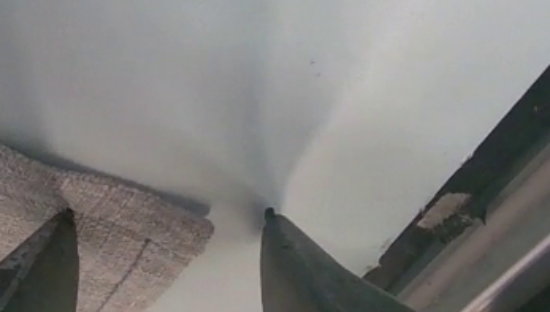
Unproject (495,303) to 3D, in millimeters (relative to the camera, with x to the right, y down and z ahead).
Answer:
(54, 37, 180)

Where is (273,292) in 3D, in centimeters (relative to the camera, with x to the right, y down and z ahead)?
(-0.1, 2.6, 13.1)

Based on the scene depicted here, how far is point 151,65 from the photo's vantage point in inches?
4.57

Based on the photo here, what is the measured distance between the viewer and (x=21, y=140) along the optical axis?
126mm

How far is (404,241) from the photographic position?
0.187 meters

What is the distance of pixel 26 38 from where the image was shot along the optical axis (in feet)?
0.357

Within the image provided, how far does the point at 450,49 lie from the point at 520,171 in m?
0.061

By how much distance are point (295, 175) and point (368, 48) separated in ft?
0.108

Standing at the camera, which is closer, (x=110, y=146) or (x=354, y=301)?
(x=354, y=301)

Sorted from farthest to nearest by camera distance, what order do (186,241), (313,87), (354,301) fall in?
(186,241) → (313,87) → (354,301)

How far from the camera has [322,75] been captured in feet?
0.400

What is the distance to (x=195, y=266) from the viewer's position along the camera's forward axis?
0.160 meters

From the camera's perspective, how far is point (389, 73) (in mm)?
124

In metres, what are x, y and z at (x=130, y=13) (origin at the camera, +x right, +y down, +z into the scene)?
(-0.023, -0.023, 0.108)

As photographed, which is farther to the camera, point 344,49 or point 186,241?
point 186,241

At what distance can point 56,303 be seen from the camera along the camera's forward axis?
0.118 m

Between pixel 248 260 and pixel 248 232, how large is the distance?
0.41 inches

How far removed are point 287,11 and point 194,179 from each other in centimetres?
4.3

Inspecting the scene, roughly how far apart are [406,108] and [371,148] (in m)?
0.011

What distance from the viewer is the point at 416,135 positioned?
13.5 centimetres

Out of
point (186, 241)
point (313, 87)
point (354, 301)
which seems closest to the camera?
point (354, 301)

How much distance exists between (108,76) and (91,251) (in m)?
0.051

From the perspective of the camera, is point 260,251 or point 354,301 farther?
point 260,251
